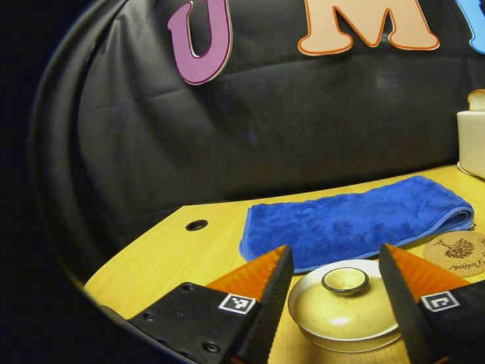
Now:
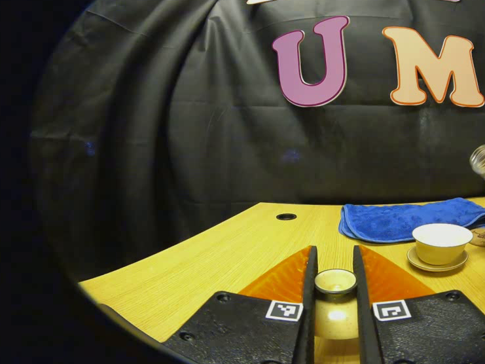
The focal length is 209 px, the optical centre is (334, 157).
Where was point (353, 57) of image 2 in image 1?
[249, 12]
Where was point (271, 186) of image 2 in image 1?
[188, 186]
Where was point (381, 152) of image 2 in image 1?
[300, 123]
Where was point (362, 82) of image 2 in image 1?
[261, 39]
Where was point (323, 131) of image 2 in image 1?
[224, 109]
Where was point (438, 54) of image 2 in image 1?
out of view
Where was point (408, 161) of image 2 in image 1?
[340, 131]
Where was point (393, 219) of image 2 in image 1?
[304, 231]
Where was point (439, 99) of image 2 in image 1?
[372, 42]
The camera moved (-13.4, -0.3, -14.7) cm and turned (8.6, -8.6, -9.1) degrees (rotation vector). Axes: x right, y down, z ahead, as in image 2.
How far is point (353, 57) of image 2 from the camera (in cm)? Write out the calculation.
Match in image 1: (249, 12)
Lens distortion: too large to triangulate
Estimated depth ~ 56.6 cm
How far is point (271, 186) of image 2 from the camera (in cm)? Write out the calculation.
Match in image 1: (188, 186)
Lens distortion: too large to triangulate
Estimated depth ~ 64.5 cm
